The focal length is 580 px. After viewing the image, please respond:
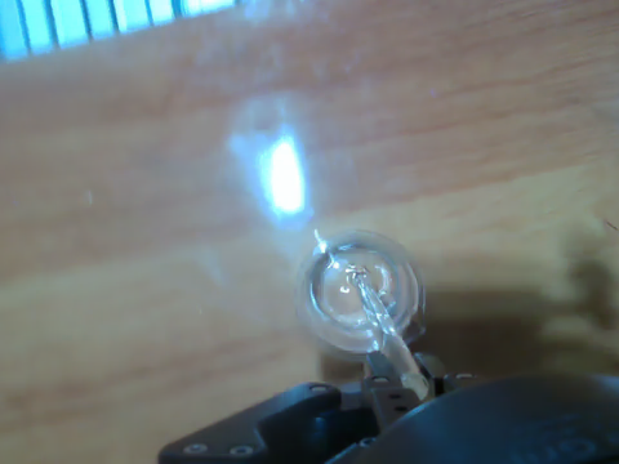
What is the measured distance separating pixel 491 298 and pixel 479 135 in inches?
4.41

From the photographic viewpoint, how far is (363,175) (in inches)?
16.01

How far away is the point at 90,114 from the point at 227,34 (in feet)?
0.370

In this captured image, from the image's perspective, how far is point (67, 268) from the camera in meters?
0.416

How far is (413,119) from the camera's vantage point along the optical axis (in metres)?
0.405

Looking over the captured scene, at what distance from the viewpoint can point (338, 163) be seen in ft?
1.337

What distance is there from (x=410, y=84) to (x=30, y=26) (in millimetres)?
276

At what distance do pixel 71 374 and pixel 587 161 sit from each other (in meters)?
0.388

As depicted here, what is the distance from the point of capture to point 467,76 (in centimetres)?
40.4

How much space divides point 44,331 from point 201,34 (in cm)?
24.0

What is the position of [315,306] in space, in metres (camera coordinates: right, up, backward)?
(0.004, -0.050, -0.393)

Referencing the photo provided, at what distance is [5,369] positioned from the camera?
41.8 centimetres

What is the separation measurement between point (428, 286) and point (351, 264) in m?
0.057

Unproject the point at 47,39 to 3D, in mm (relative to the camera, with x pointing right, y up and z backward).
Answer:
(-189, 139, -421)

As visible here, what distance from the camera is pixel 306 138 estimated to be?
0.409 metres

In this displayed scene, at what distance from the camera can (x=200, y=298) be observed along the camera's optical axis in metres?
0.412

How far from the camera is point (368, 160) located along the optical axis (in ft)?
1.334

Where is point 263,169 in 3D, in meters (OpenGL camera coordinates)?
(-0.032, 0.044, -0.410)
